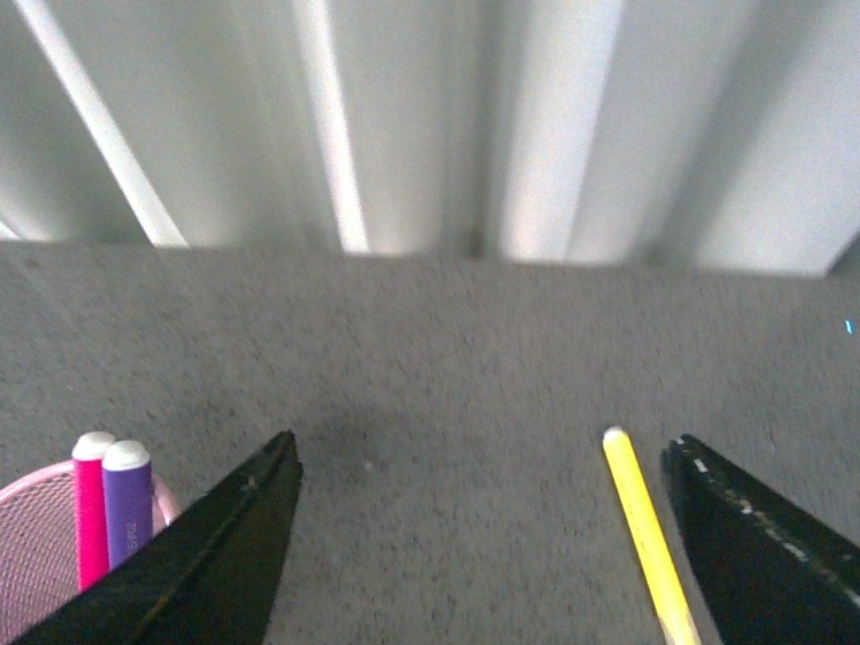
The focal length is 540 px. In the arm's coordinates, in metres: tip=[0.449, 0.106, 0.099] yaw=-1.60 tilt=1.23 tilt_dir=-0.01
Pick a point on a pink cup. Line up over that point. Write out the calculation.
Pink cup: at (36, 530)
Going straight down, the gripper lands: below the picture
Offset right in the picture ≈ -0.167 m
Offset up in the picture ≈ 0.025 m
Picture right, in the arm's axes = (cos(yaw), sin(yaw)) = (cos(-1.60), sin(-1.60)) = (-0.029, -1.000)
Picture up, in the arm's axes = (-sin(yaw), cos(yaw)) = (1.000, -0.029)
Move = offset right · picture right + offset up · picture up = -0.167 · (-0.029, -1.000) + 0.025 · (1.000, -0.029) = (0.030, 0.166) m
Target = tip + move = (0.449, 0.106) + (0.030, 0.166) = (0.479, 0.272) m
Distance to move = √(0.030² + 0.166²) = 0.169 m
Lined up before the move (within 0.02 m)? 0.169 ≥ 0.02, so no
